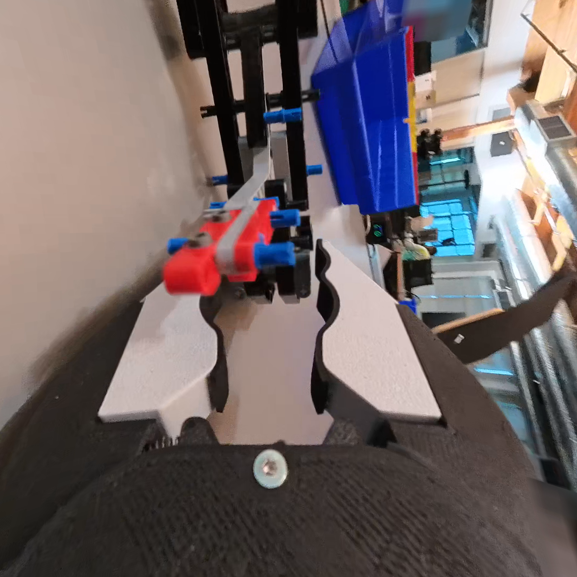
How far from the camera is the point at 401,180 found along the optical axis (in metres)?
0.459

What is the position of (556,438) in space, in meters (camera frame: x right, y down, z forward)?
(4.175, 2.307, 5.078)

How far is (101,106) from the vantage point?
9.1 centimetres

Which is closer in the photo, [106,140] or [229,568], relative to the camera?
[229,568]

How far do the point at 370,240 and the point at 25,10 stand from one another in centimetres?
71.6

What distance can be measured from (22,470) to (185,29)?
6.12 inches

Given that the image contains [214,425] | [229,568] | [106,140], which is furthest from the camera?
[214,425]

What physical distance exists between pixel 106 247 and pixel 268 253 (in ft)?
0.203

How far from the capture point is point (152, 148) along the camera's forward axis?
112mm

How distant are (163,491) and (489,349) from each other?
121.6 cm

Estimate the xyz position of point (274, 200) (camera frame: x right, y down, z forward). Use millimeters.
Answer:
(-6, -34, 106)

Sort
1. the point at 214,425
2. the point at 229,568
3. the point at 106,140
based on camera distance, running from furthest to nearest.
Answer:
the point at 214,425, the point at 106,140, the point at 229,568

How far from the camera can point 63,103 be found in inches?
3.16

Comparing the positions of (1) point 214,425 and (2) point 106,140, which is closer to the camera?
(2) point 106,140

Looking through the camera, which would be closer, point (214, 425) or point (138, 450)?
point (138, 450)

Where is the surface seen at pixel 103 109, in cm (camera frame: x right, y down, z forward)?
(-6.5, -6.3, 9.2)

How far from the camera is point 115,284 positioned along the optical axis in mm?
98

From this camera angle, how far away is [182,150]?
0.420 feet

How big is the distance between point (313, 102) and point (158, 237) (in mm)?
302

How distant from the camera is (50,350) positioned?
8.0 centimetres

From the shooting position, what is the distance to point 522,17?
4.888 m

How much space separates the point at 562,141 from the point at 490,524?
5.951 metres

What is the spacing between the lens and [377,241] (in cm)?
72.8
